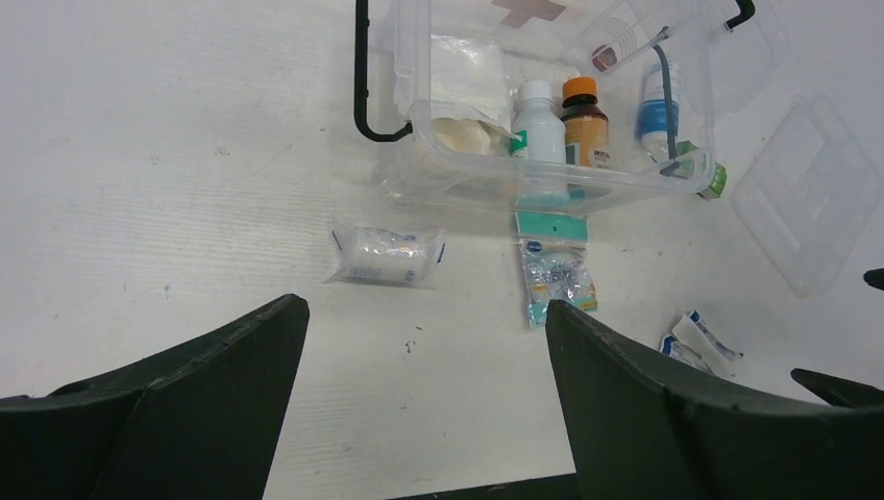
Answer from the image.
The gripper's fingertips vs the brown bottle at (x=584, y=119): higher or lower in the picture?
lower
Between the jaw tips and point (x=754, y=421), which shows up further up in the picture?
the jaw tips
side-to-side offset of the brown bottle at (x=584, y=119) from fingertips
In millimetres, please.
right by 122 mm
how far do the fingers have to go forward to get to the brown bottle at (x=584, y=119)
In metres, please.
about 0.242 m
